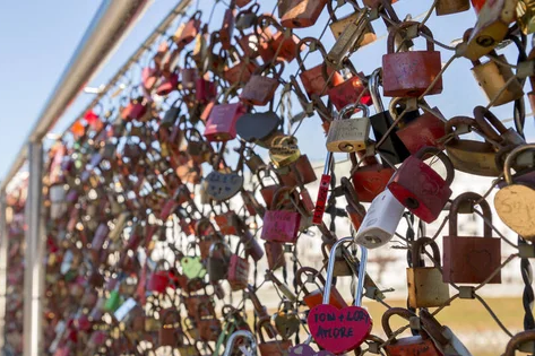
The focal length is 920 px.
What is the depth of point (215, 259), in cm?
90.3
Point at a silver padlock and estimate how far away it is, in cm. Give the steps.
Pixel: (380, 220)
Opposite edges: (367, 248), (393, 196)
Apparent span = √((393 − 367)² + (248 − 196)²) = 58 px
Physical span ≈ 3.8 cm
Depth = focal length × physical span / apparent span = 920 × 3.8 / 58 = 60.3 cm
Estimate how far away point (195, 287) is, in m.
0.984
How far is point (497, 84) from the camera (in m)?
0.568
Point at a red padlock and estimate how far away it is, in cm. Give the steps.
Pixel: (423, 184)
Opposite edges: (421, 219), (426, 147)
Apparent span = √((426 − 421)² + (219 − 147)²) = 72 px
Physical span ≈ 4.6 cm
Depth = focal length × physical span / apparent span = 920 × 4.6 / 72 = 58.8 cm
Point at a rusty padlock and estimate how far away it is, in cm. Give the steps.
Pixel: (472, 249)
Opposite edges: (467, 192), (474, 283)
Apparent span = √((474 − 467)² + (283 − 192)²) = 91 px
Physical span ≈ 5.5 cm
Depth = focal length × physical span / apparent span = 920 × 5.5 / 91 = 55.6 cm
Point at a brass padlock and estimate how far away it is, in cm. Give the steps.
Pixel: (426, 278)
Opposite edges: (422, 237), (429, 306)
Apparent span = √((429 − 422)² + (306 − 237)²) = 69 px
Physical span ≈ 4.6 cm
Depth = focal length × physical span / apparent span = 920 × 4.6 / 69 = 61.3 cm
